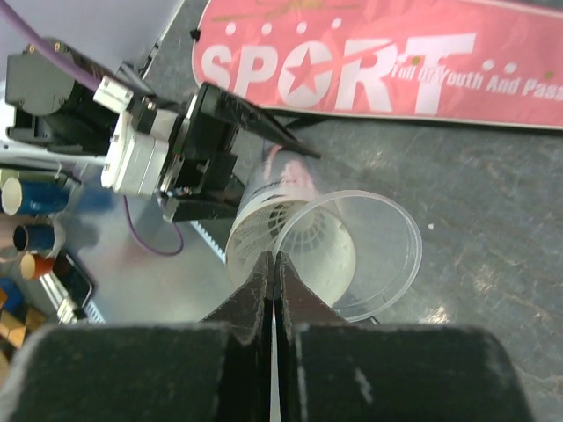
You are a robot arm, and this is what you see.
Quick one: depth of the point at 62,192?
82.6 centimeters.
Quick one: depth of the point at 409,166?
47.9 centimeters.
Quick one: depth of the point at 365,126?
50.9 centimeters.
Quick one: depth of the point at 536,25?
39.5 centimeters.
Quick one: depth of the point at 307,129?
55.3 centimeters.
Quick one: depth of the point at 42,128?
31.7 centimeters.
